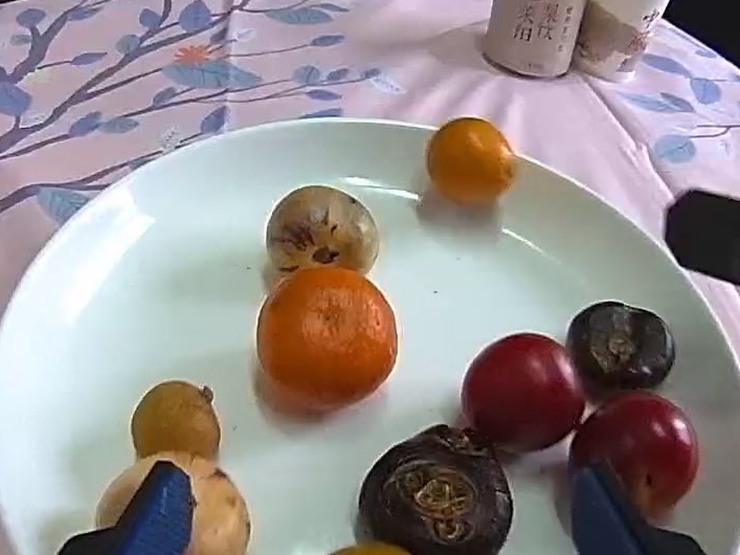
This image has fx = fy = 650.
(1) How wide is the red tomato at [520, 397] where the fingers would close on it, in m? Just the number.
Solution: 0.038
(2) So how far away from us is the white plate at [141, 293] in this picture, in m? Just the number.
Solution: 0.232
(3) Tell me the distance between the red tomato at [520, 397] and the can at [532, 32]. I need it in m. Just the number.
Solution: 0.315
